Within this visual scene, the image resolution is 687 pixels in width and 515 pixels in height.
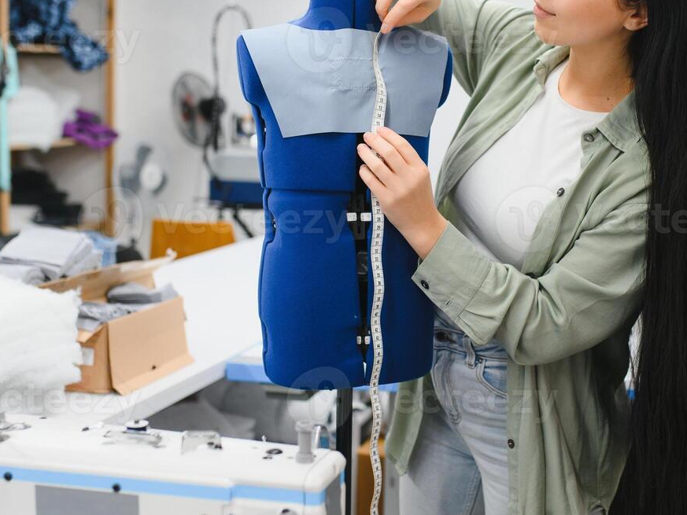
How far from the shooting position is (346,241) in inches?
50.3

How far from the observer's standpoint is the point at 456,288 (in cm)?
122

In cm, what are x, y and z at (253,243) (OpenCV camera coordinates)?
(-38, -6, 399)

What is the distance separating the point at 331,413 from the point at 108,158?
4447 millimetres

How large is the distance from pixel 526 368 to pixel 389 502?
1467 millimetres

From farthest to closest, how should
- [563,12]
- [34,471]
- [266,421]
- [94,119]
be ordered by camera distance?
[94,119], [266,421], [563,12], [34,471]

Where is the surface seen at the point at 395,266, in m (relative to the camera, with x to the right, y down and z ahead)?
(0.07, 0.01, 1.30)

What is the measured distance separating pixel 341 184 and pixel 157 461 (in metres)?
0.45

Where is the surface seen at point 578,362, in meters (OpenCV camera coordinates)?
(0.35, 0.15, 1.35)

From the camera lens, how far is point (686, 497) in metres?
1.33

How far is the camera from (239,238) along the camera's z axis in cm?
589

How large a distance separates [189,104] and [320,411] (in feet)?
14.6

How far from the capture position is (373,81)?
1.27m

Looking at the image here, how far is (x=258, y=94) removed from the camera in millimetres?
1263

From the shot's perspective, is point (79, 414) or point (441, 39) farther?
point (79, 414)

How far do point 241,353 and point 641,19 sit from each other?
1.38 meters

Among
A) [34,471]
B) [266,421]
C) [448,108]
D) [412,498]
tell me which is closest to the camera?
[34,471]

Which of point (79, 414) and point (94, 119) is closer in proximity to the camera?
point (79, 414)

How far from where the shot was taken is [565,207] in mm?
1259

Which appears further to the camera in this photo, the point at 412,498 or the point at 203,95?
the point at 203,95

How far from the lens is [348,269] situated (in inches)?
50.6

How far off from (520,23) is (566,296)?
0.49 meters

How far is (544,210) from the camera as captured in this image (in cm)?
128
